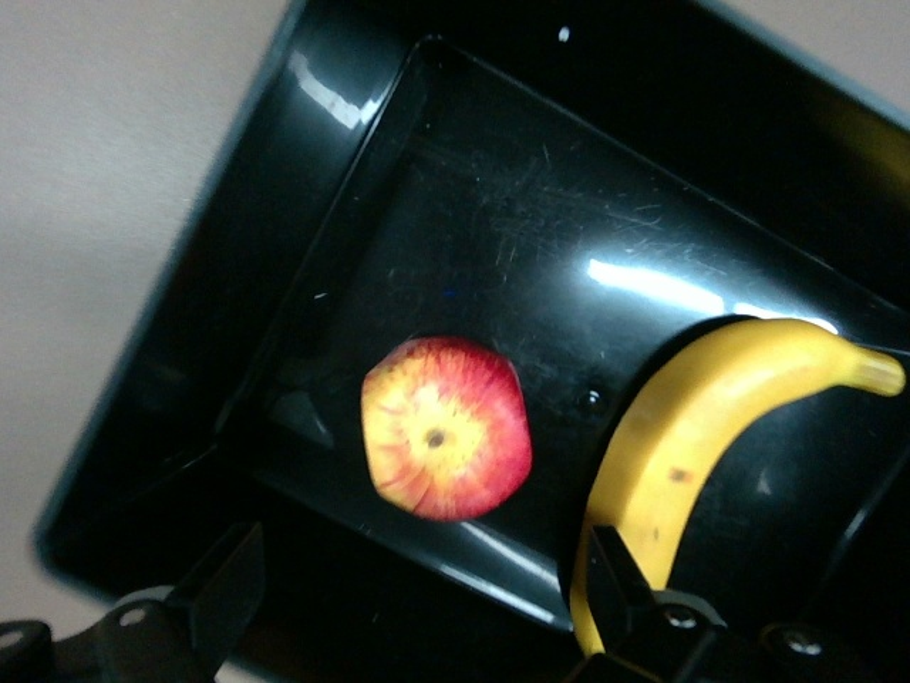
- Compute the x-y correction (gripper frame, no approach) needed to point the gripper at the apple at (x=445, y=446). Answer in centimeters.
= right: 0.5, up: 2.4
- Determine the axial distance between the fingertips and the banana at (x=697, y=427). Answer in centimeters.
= 6.5
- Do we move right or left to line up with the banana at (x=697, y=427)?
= right
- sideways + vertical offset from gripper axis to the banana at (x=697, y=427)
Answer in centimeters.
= right: 10.8, up: 2.4
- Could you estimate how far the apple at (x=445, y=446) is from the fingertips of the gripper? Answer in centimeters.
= 4.4
